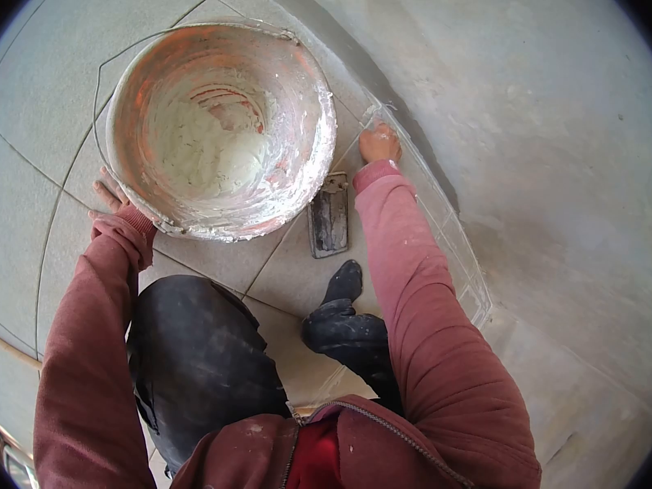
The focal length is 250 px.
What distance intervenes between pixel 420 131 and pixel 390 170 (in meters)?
0.170

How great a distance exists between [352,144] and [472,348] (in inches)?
15.85

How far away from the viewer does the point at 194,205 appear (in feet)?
0.864

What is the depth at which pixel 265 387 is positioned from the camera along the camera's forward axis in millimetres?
262

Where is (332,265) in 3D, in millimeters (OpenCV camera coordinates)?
(13, 45, 531)

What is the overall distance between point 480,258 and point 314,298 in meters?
0.710

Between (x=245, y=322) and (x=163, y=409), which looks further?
(x=245, y=322)

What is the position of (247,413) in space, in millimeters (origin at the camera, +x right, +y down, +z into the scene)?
(-88, 190, 225)

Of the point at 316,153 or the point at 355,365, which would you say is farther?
the point at 355,365

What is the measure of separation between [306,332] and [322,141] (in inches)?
15.57

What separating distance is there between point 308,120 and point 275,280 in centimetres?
30.9

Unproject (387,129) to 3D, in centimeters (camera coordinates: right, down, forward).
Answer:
(11.0, -20.3, 40.0)

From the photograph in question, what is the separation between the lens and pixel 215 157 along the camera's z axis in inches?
13.12

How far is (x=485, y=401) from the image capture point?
128mm

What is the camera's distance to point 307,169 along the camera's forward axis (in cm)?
28.4

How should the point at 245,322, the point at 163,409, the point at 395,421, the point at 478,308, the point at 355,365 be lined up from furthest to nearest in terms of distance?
the point at 478,308
the point at 355,365
the point at 245,322
the point at 163,409
the point at 395,421

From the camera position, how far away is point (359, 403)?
166 mm

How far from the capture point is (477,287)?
1.005 metres

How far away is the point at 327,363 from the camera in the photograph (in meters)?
0.669

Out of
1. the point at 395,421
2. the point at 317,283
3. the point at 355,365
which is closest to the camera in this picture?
the point at 395,421

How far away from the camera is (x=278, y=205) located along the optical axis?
28.3 centimetres

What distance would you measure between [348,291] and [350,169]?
0.832ft

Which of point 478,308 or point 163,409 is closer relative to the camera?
point 163,409
